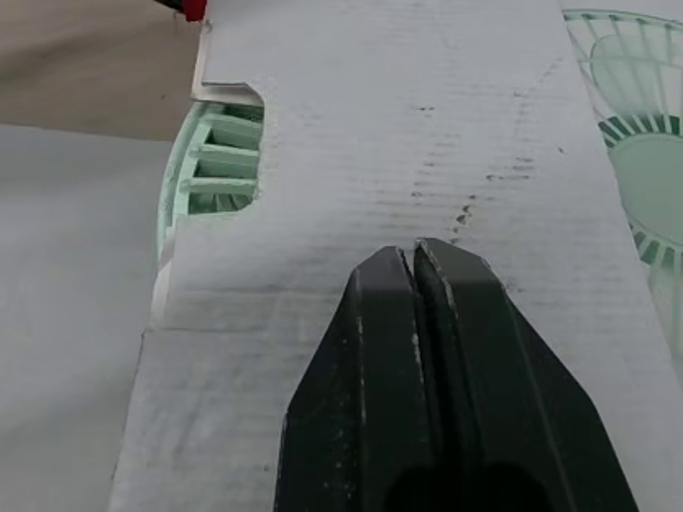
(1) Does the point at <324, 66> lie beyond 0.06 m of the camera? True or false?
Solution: true
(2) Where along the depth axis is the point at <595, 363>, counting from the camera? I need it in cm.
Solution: 9 cm or so.
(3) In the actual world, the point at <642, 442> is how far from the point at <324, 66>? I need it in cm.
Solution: Around 8 cm.
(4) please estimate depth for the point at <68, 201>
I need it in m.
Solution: I'd estimate 0.22 m.
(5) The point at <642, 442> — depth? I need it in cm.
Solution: I'd estimate 9 cm.
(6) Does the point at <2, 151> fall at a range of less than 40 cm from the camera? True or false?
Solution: true
